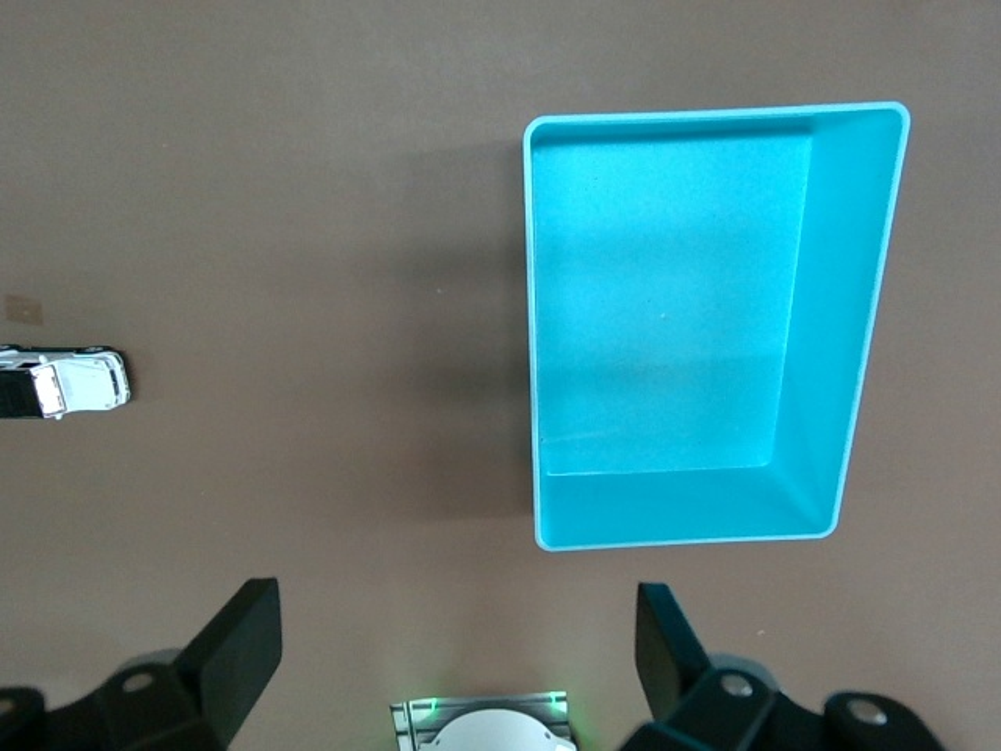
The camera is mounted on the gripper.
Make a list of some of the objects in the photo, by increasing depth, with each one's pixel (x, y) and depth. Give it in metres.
white toy car: [35, 382]; 0.488 m
blue plastic bin: [704, 285]; 0.507 m

